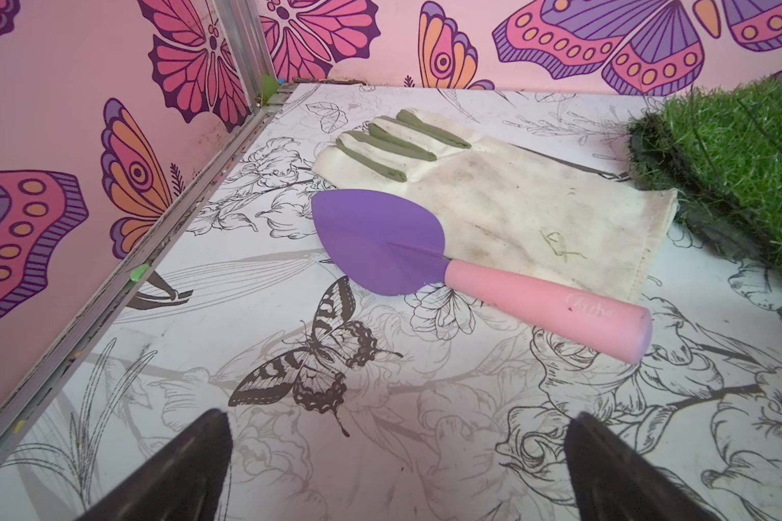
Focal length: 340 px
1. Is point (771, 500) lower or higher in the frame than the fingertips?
In the frame, point (771, 500) appears lower than the fingertips.
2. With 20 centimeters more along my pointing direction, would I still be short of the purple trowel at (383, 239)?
no
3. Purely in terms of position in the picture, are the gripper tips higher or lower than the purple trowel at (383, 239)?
In the picture, the gripper tips appear lower than the purple trowel at (383, 239).
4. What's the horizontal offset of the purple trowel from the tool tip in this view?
1.1 centimeters to the left, approximately.
